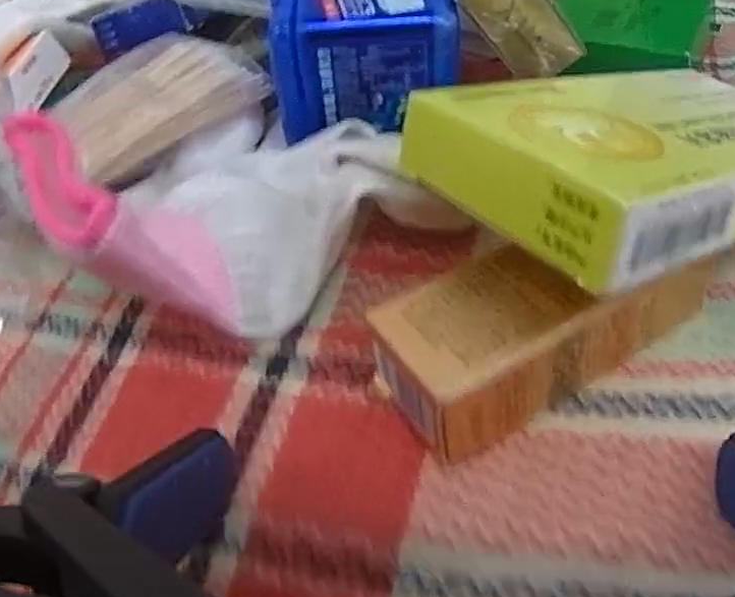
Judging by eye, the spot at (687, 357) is 170 mm from the camera.
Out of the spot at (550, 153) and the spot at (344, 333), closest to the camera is the spot at (550, 153).
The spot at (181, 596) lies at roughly 69 mm from the camera.
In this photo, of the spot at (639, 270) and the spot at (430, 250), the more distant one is the spot at (430, 250).
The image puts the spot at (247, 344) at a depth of 198 mm.
